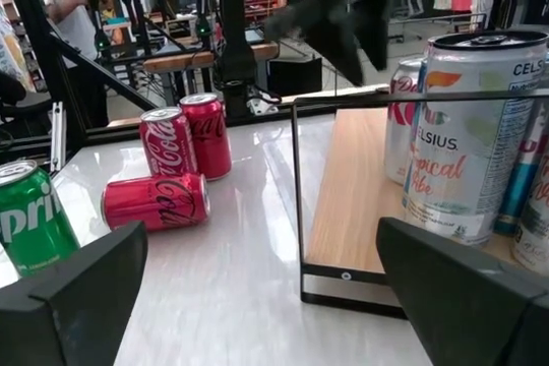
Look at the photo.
Question: Is my end effector aligned on the red Coca-Cola can at 201,106 inside 30 mm?
Answer: No.

Question: Are my finger tips less than 600 mm off from the green can at 20,206?
Answer: Yes.

Question: Forward distance along the approach axis, fingertips to the silver can at 470,131?
Answer: 102 mm.

Question: Across and up/down, how far is the silver can at 470,131 from where the TCP is pointing?
Answer: 135 mm right, 16 mm up.

